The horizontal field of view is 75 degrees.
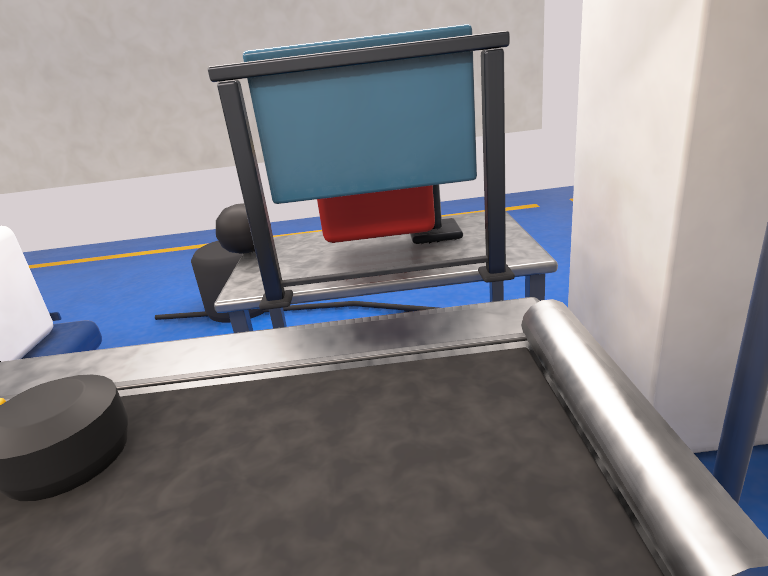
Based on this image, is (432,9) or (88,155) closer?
(432,9)

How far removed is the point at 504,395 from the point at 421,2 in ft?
26.890

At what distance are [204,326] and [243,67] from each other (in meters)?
2.222

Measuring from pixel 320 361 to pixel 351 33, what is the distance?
26.067 ft

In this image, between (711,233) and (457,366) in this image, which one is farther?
(711,233)

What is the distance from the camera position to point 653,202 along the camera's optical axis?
4.929 ft

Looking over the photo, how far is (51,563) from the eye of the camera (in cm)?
62.9

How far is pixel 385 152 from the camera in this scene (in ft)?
4.307

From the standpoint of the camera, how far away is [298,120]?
1.269 m

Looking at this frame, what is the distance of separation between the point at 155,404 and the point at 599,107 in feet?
5.526

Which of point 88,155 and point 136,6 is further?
point 88,155

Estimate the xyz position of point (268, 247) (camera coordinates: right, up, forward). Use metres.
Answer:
(-0.313, 0.110, 1.359)

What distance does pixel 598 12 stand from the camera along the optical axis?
5.560 feet

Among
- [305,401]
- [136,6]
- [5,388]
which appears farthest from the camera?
[136,6]

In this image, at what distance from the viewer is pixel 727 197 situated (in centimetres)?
138.5

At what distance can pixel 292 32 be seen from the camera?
7.725 m

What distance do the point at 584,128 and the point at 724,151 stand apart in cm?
64.4

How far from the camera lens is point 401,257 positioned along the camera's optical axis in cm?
167.3

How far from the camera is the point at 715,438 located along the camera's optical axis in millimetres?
1747

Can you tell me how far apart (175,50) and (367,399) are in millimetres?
8509

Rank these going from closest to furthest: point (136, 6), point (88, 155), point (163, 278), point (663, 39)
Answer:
point (663, 39), point (163, 278), point (136, 6), point (88, 155)

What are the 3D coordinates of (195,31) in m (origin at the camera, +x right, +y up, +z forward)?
(-2.875, 3.912, 7.650)

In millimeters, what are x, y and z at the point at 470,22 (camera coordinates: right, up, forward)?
(1345, 4127, 7797)
